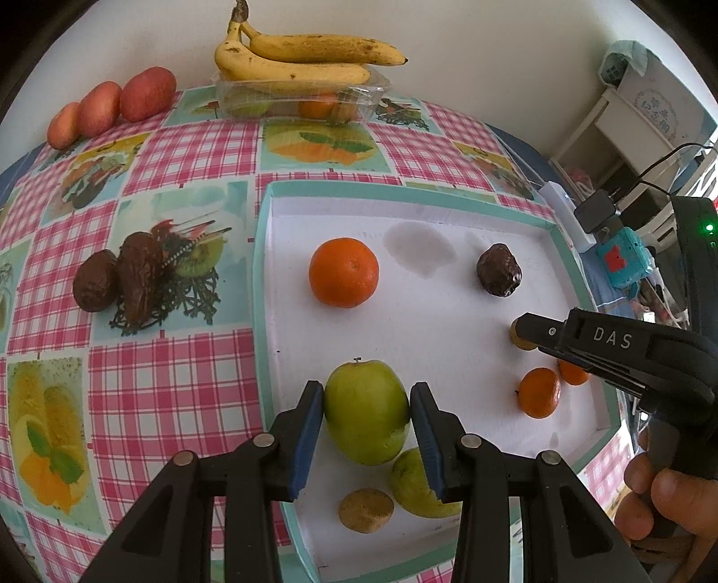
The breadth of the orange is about 3.8 cm.
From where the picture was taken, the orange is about 13.8 cm away.
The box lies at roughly 20.1 cm from the camera.
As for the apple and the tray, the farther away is the tray.
